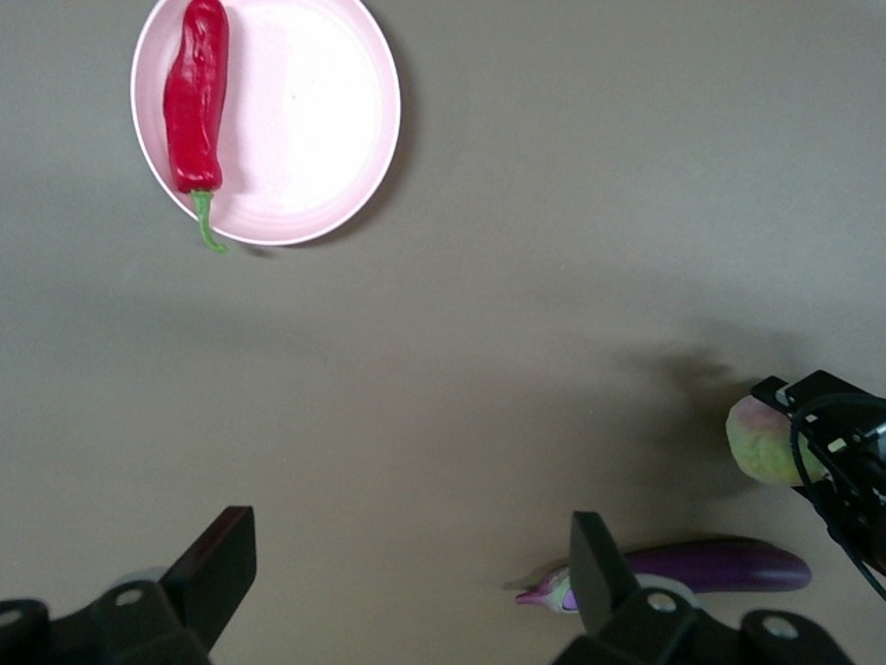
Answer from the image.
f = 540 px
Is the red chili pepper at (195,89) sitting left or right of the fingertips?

left

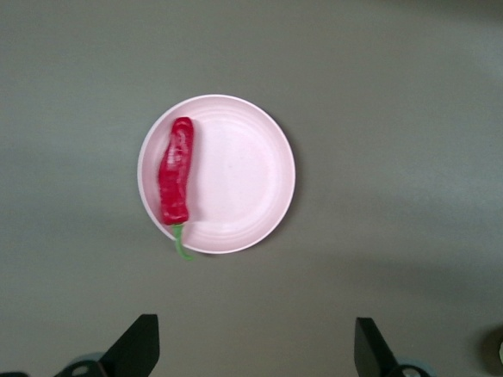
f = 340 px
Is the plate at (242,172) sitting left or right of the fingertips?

left

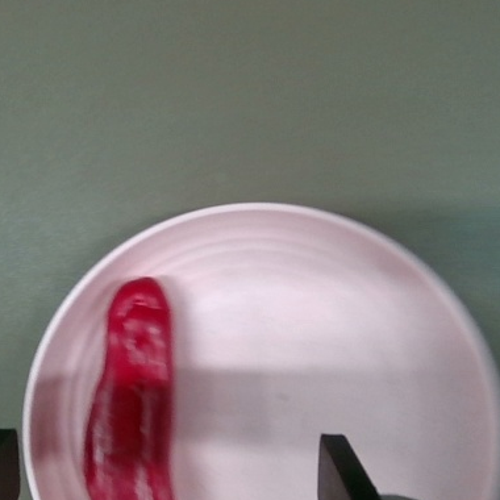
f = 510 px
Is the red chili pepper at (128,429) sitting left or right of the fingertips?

left

